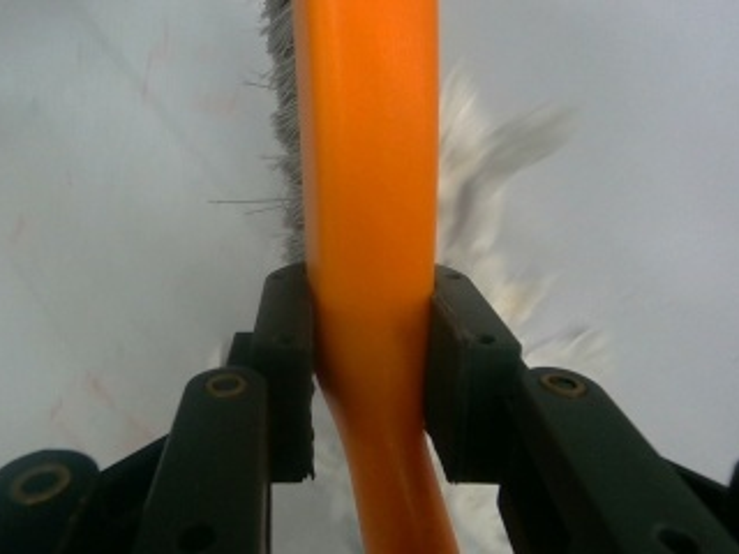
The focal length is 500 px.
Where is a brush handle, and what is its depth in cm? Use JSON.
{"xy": [363, 40], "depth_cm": 7.9}
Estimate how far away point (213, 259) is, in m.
0.205
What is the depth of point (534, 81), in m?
0.190
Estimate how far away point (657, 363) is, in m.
0.175
